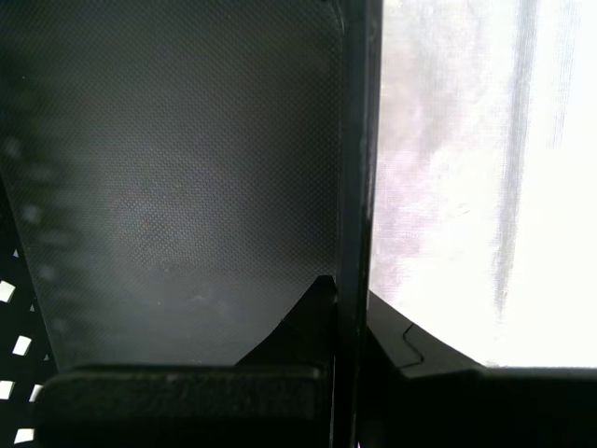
Figure out whether pixel <138, 357> or pixel <85, 108> is nearer the camera.
Out of pixel <85, 108> and pixel <138, 357>, closest to the camera is pixel <85, 108>.
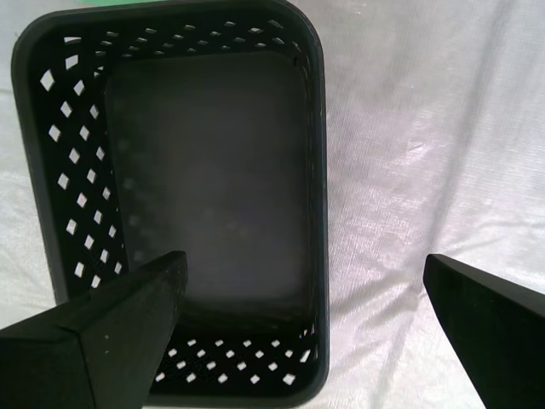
Figure out whether pixel <88, 183> or pixel <501, 382> is nearer the camera.
Out of pixel <501, 382> and pixel <88, 183>, closest to the camera is pixel <501, 382>.
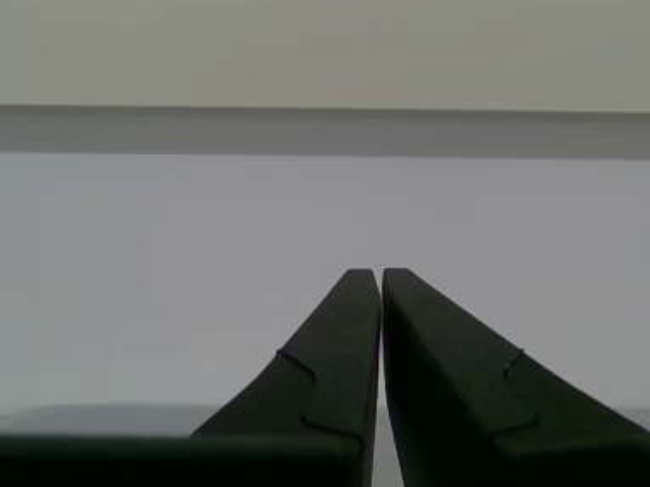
Figure out whether pixel <214, 160> or pixel <418, 36> is nearer the camera.
Out of pixel <418, 36> and pixel <214, 160>, closest to the camera is pixel <418, 36>.
